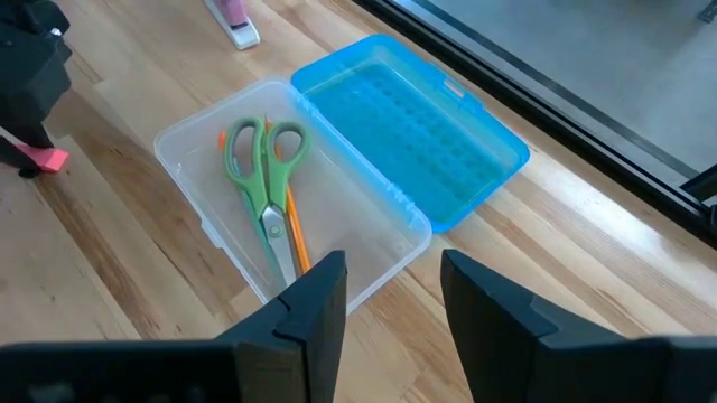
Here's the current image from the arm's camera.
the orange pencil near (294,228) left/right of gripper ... Left
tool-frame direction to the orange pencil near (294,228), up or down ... Down
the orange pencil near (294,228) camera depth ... 299 mm
